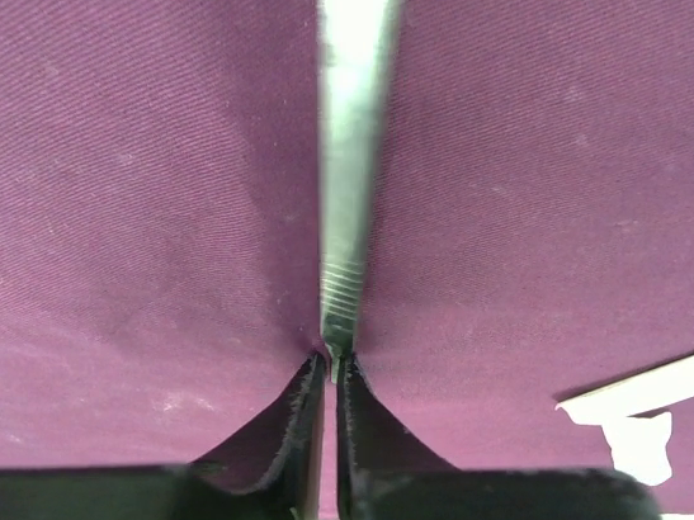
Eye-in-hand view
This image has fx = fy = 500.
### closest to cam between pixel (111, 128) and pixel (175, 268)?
Pixel (111, 128)

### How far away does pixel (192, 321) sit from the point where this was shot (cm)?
12.8 centimeters

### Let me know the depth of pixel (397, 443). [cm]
8.1 centimeters

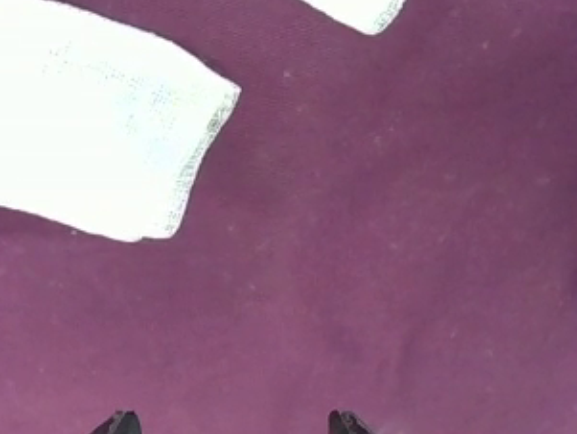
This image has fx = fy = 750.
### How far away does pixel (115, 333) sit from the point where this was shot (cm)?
19.5 centimeters

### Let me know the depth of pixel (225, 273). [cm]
19.4 centimeters

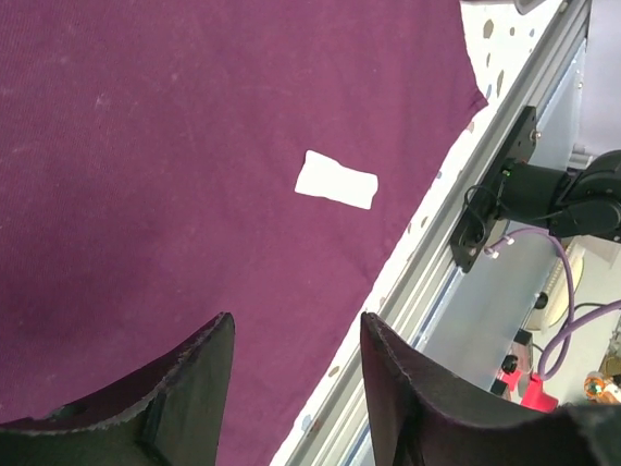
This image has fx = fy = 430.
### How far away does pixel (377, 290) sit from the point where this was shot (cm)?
33.9 centimeters

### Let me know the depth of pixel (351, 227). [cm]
27.9 centimeters

